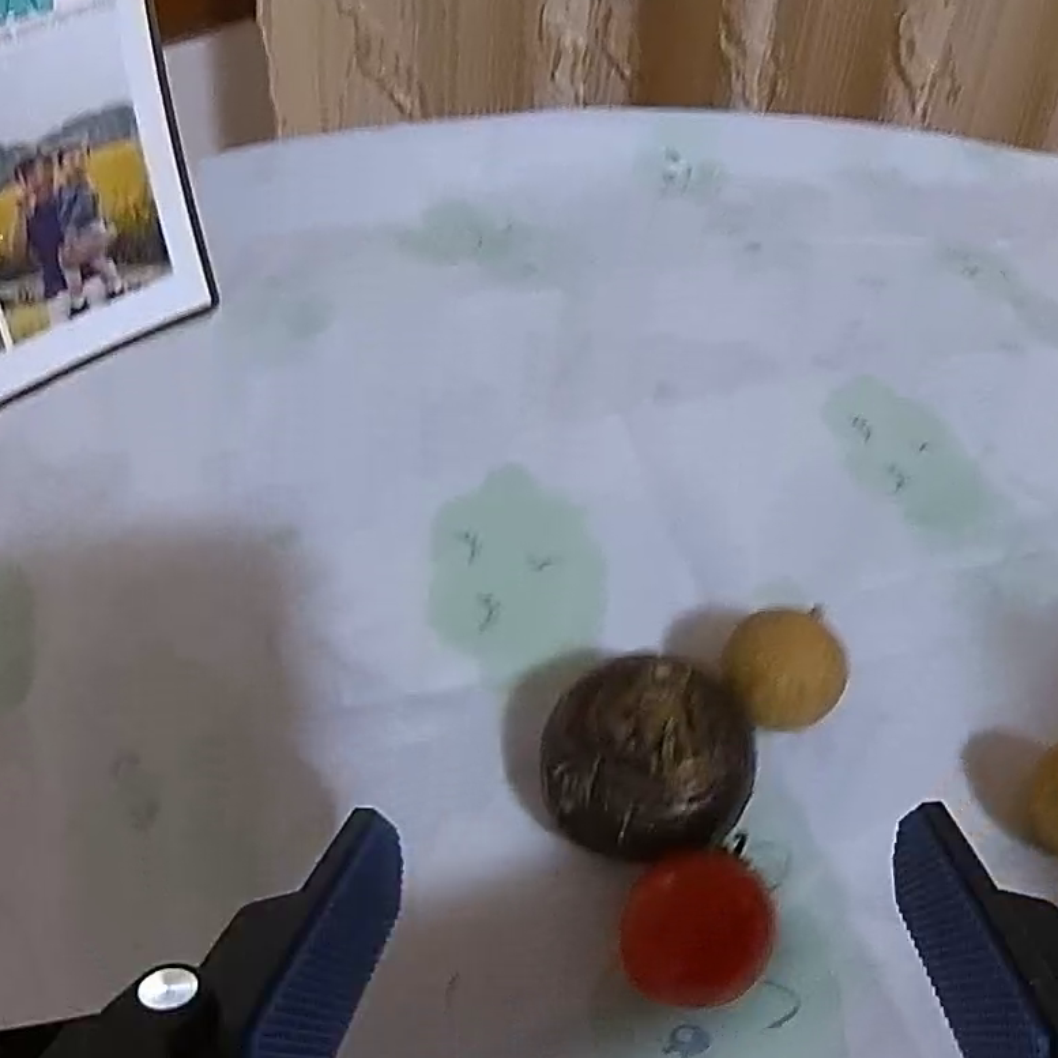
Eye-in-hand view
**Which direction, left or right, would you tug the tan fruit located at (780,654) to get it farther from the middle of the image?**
right

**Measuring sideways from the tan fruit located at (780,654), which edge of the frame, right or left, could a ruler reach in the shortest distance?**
right

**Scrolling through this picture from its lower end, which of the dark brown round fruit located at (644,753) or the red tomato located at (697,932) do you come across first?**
the red tomato

